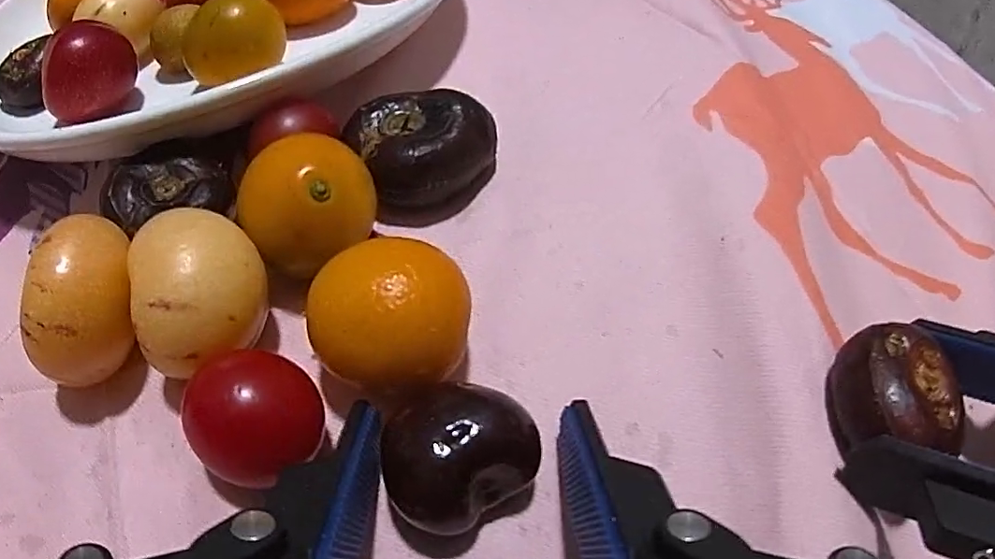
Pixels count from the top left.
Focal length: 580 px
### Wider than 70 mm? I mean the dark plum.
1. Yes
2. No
2

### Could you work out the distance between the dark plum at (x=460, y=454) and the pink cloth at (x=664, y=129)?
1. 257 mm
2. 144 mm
2

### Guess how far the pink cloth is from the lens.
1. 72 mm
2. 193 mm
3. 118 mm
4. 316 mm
2

